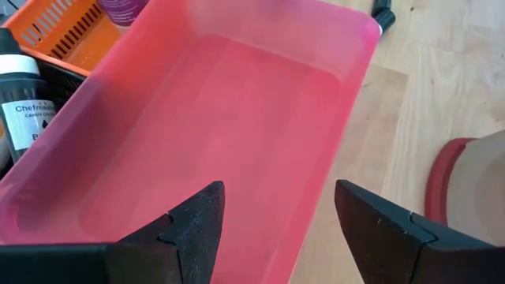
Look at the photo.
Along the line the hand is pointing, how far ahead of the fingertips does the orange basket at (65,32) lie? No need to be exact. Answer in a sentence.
Counting only the direction the gripper points, the orange basket at (65,32) is ahead of the jaw tips by 7 inches.
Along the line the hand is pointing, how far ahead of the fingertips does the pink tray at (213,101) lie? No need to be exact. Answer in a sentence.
Counting only the direction the gripper points, the pink tray at (213,101) is ahead of the jaw tips by 6 inches.
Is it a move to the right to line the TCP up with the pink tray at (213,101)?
no
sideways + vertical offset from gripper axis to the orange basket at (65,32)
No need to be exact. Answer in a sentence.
To center the orange basket at (65,32) on the tool axis, the gripper moves 8 inches to the left and 3 inches up.
